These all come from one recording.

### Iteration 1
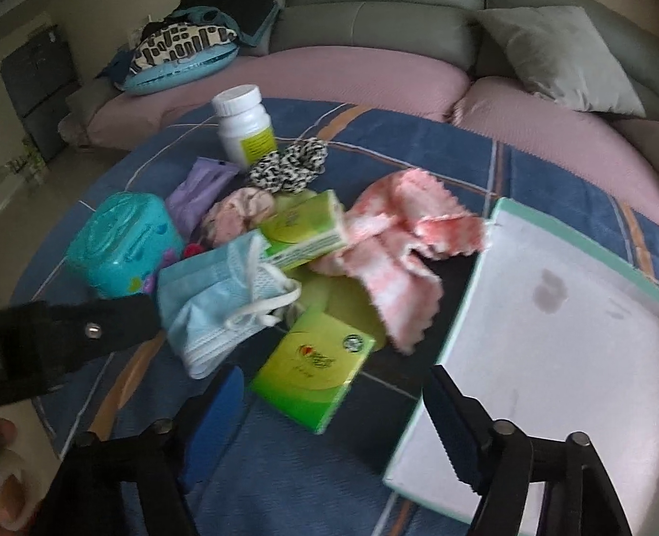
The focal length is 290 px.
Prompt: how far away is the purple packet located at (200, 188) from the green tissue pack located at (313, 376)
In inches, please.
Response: 9.0 in

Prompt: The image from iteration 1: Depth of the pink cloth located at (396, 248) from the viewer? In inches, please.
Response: 7.4 in


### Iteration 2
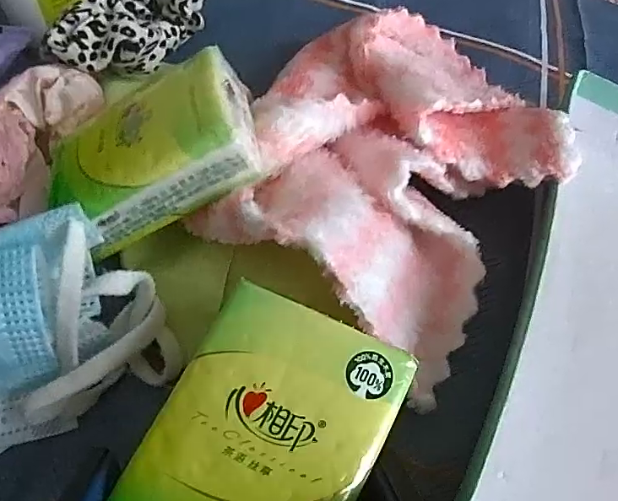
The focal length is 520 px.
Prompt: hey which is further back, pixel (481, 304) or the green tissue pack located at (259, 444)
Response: Pixel (481, 304)

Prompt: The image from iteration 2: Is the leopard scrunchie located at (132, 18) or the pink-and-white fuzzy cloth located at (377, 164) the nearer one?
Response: The pink-and-white fuzzy cloth

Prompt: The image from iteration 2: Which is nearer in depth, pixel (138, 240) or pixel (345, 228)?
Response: Pixel (345, 228)


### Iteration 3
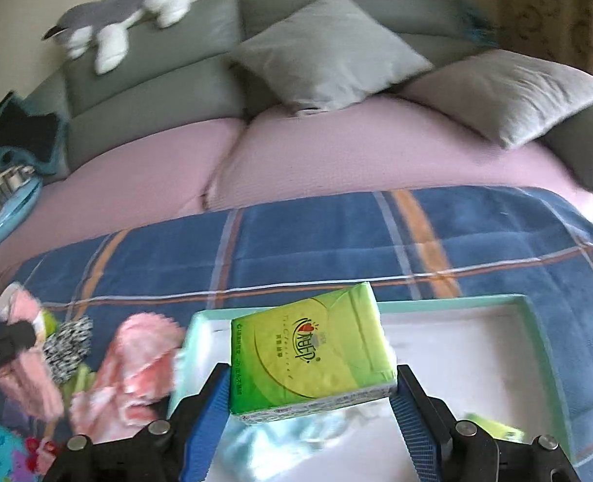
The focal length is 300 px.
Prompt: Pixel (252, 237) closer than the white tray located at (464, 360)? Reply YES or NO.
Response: NO

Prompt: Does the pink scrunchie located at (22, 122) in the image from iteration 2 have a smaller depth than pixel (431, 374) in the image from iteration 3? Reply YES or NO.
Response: YES

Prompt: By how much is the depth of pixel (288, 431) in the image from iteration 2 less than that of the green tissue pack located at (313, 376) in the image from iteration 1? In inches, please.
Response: 2.0 in

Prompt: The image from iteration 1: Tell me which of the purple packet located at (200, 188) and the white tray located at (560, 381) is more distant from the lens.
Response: The purple packet

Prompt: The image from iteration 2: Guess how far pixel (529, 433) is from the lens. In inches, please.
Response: 5.4 in

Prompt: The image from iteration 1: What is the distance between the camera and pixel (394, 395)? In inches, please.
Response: 6.3 in

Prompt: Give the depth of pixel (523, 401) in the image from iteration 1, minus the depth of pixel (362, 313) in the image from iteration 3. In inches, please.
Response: 1.4 in

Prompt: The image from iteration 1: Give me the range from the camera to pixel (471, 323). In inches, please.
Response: 7.1 in

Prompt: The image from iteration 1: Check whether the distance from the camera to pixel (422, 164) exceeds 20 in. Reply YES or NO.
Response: NO

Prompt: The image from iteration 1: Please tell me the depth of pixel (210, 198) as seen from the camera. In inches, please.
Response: 10.8 in

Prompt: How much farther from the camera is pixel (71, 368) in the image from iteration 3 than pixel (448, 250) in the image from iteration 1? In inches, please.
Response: 1.6 in

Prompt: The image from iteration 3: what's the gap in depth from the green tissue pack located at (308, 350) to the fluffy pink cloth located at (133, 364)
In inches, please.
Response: 4.2 in

